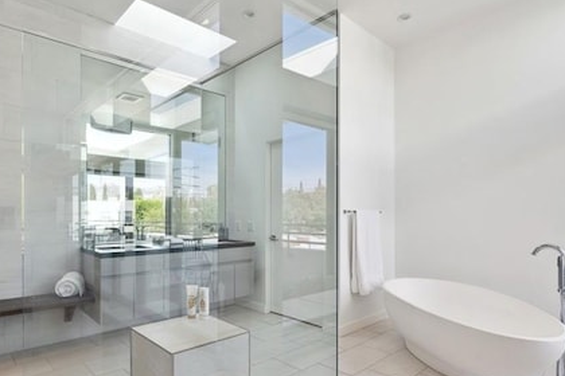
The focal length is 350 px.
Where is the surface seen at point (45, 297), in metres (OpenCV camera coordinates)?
(-1.93, 0.89, 2.53)

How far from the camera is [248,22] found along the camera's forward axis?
111 inches

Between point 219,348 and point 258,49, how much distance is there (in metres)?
2.30

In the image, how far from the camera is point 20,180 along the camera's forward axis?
255 centimetres

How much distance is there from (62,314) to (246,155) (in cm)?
203

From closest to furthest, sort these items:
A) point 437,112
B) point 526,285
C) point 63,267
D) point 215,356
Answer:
point 215,356 → point 63,267 → point 526,285 → point 437,112

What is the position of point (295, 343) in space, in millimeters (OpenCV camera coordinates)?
(81, 1183, 2551)

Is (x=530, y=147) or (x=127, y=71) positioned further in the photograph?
(x=530, y=147)

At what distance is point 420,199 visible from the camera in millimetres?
3925

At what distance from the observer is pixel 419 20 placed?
3727 millimetres

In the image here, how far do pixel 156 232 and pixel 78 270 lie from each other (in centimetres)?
71

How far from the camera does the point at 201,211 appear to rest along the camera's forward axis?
2.82m

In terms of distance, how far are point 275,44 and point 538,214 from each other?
8.80ft

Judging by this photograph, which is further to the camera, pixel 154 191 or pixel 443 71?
pixel 443 71

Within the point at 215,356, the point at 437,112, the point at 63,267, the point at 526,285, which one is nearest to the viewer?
the point at 215,356

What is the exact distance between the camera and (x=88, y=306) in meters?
2.65

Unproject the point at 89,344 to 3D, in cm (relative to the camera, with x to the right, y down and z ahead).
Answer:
(-158, 128, 257)

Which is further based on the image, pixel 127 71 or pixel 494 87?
pixel 494 87

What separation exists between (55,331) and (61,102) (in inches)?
72.2

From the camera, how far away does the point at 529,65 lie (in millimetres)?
3398

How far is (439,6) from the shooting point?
11.5 feet

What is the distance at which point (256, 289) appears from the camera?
116 inches

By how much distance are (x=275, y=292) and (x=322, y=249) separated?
641 mm
